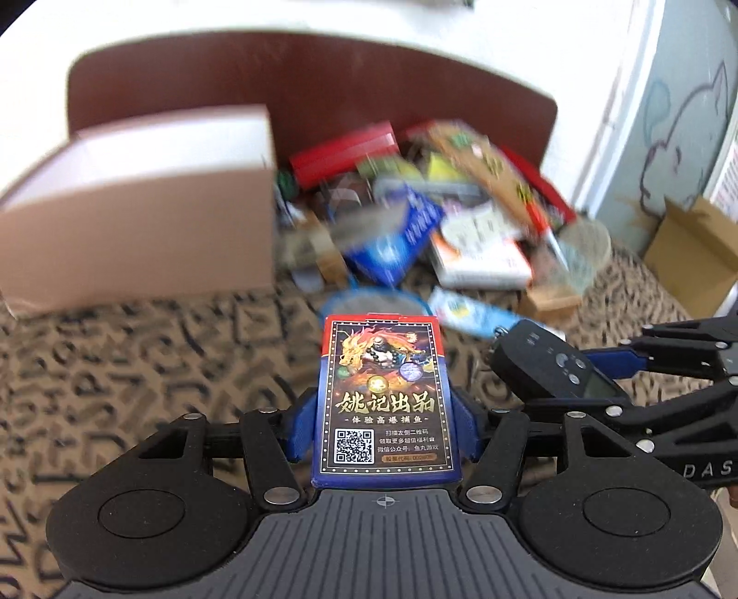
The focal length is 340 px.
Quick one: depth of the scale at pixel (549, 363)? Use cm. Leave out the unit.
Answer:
15
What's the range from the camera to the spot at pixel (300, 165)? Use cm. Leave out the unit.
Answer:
39
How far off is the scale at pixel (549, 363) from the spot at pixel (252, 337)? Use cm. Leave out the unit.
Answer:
21
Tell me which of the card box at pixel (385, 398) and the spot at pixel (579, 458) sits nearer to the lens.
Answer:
spot at pixel (579, 458)
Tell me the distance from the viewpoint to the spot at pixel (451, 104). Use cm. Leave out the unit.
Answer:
48
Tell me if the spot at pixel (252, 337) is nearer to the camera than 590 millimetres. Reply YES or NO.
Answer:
YES.
